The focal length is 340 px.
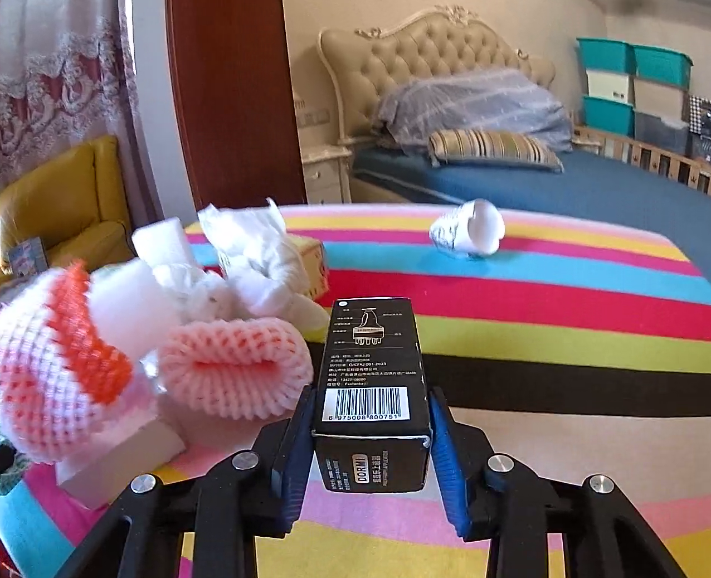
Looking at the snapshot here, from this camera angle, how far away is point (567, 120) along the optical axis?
1.73 m

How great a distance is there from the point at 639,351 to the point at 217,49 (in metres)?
0.87

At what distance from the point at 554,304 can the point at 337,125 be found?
1.92 meters

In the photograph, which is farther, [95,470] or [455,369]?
[455,369]

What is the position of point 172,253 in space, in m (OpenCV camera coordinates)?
(-0.188, -0.039, 0.317)

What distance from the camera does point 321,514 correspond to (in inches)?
5.58

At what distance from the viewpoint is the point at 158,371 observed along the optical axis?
167mm

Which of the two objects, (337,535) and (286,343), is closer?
(337,535)

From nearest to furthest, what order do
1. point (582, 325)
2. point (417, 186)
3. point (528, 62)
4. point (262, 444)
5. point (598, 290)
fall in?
point (262, 444), point (582, 325), point (598, 290), point (417, 186), point (528, 62)

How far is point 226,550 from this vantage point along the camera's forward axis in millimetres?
46

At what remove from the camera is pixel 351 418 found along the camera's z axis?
0.10m

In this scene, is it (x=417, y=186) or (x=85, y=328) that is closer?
(x=85, y=328)

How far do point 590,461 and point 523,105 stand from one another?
203.8cm

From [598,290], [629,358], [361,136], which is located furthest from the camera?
[361,136]

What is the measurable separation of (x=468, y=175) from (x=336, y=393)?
3.991ft

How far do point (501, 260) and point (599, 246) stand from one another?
148 millimetres

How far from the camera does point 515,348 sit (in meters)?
0.22

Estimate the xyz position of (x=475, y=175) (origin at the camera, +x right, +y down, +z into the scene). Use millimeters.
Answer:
(434, -422, 1159)

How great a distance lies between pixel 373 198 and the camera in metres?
1.79

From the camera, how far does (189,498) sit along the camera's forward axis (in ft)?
0.21

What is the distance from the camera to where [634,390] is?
17.0cm

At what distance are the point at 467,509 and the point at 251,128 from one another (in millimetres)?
806

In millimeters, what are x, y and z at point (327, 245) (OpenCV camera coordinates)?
(-32, -51, 402)
